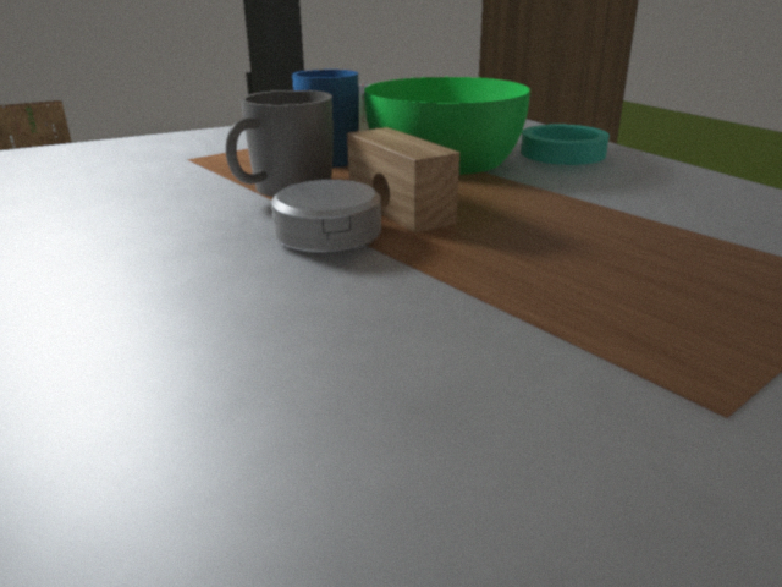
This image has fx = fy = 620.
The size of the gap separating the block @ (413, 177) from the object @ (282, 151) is 0.027 m.
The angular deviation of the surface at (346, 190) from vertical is 90 deg.
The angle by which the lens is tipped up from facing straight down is 63 deg.
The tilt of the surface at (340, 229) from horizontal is 90 deg.
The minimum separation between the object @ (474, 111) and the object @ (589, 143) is 0.012 m.
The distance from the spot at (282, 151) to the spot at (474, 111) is 0.189 m.
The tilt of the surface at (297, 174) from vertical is 5 deg.
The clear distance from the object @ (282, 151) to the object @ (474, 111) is 0.055 m.
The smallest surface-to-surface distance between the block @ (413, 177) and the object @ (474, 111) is 0.041 m.
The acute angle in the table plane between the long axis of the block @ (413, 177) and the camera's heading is 31 deg.
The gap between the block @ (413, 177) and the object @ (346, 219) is 0.018 m.
